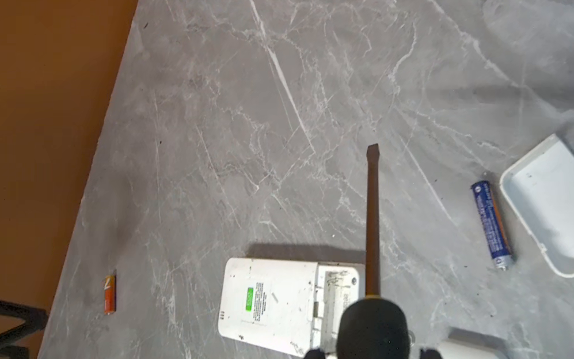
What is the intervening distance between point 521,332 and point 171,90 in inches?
18.38

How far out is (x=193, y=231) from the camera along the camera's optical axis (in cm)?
42.0

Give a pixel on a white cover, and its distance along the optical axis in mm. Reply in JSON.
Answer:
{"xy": [567, 204], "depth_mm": 163}

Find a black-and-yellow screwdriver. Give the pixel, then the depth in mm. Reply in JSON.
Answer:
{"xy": [372, 220], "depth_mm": 142}

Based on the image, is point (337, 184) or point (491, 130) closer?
point (491, 130)

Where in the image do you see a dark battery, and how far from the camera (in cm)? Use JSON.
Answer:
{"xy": [493, 226], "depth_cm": 18.2}

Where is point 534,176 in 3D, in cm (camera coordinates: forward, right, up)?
(17.6, 12.5, 0.1)

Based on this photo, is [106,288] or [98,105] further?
[98,105]

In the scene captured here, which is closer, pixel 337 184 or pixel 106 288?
pixel 337 184

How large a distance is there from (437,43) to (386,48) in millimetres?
43

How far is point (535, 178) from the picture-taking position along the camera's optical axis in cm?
17.5

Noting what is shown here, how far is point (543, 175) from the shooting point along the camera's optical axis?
173 millimetres

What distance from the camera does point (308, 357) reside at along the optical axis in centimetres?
9.2

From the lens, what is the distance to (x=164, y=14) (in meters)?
0.602

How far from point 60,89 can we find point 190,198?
1.212ft

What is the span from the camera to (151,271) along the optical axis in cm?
46.7

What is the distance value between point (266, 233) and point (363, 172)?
0.105m

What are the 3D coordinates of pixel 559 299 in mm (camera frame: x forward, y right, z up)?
(162, 126, -53)

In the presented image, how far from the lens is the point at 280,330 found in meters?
0.277

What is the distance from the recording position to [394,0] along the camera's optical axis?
0.270 m
